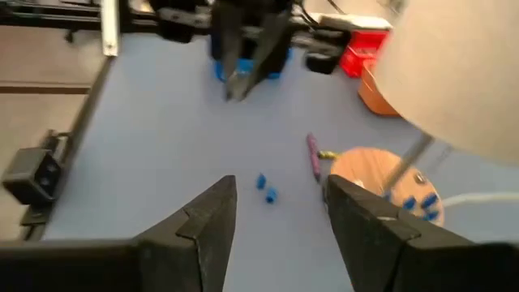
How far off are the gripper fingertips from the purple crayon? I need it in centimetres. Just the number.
31.4
